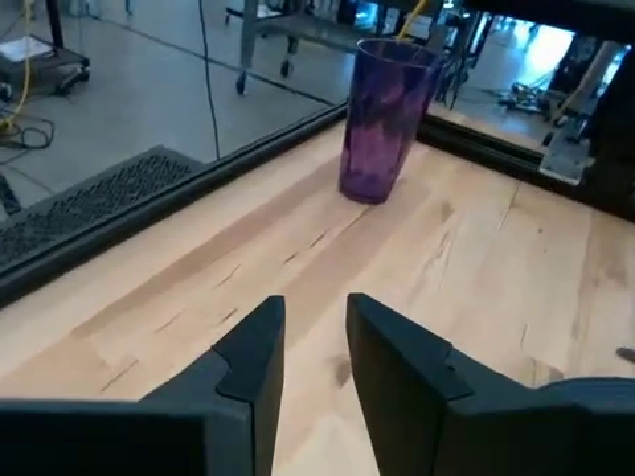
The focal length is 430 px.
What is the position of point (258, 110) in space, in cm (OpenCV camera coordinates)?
(-37.8, -80.3, 268.1)

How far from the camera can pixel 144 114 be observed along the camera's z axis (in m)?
2.385

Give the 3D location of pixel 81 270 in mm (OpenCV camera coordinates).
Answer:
(-196, 27, 337)

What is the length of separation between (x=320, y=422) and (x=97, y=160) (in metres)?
2.010

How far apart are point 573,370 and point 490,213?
219mm

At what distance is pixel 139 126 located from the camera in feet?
7.415

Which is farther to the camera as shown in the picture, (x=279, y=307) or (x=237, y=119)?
(x=237, y=119)

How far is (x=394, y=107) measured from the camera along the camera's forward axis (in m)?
0.422

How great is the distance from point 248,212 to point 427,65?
23.5 cm

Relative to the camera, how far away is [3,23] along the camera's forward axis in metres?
2.958

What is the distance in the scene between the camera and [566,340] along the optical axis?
379mm

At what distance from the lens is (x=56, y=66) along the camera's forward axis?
2.407 metres

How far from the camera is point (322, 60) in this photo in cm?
374.2

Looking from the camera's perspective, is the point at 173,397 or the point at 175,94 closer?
the point at 173,397

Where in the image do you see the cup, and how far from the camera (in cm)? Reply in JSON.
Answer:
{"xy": [384, 119], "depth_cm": 43.0}

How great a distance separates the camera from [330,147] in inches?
23.44

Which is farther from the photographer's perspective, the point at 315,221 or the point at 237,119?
the point at 237,119

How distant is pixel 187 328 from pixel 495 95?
3.763m
